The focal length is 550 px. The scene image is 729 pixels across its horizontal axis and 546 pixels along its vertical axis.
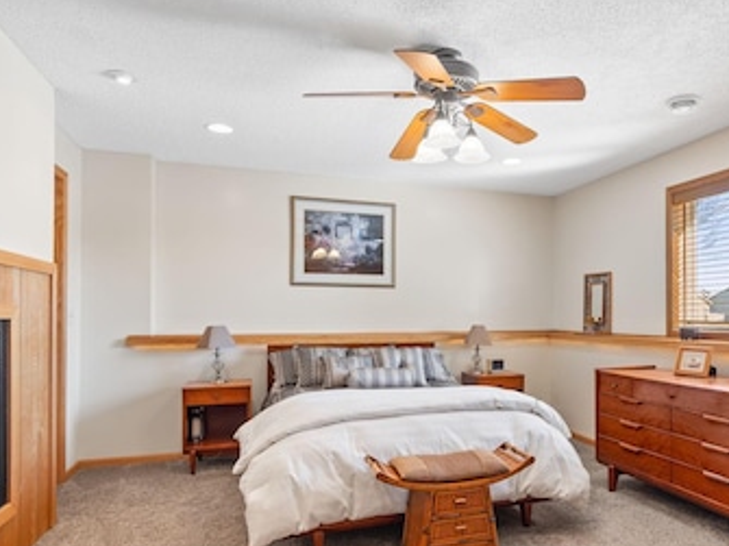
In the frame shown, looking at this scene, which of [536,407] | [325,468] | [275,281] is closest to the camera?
[325,468]

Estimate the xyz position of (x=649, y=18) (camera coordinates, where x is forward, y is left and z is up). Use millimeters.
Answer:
(2267, -1229, 1083)

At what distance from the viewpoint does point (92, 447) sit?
15.7 feet

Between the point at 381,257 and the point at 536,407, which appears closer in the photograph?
the point at 536,407

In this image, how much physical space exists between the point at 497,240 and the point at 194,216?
2.88 metres

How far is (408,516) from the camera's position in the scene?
8.82ft

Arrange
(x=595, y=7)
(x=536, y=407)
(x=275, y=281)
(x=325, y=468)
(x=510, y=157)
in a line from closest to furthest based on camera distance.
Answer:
(x=595, y=7) < (x=325, y=468) < (x=536, y=407) < (x=510, y=157) < (x=275, y=281)

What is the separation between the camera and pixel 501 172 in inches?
192

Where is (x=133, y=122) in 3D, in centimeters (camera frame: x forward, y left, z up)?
(418, 149, 99)

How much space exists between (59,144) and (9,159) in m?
1.60

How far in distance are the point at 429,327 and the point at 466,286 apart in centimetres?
58

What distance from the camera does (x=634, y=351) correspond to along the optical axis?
420 centimetres

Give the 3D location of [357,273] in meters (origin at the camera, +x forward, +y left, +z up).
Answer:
(5.39, 0.01, -0.02)

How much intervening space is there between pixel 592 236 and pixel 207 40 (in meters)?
3.67

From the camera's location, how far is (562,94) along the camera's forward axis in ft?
7.86

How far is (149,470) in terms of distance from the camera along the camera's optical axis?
14.9 feet

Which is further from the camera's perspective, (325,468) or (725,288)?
(725,288)

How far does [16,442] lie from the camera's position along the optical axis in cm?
292

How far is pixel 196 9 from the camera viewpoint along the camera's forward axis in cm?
259

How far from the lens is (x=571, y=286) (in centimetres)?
535

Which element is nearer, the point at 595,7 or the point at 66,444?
the point at 595,7

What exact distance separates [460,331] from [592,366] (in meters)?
1.38

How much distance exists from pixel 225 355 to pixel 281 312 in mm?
610
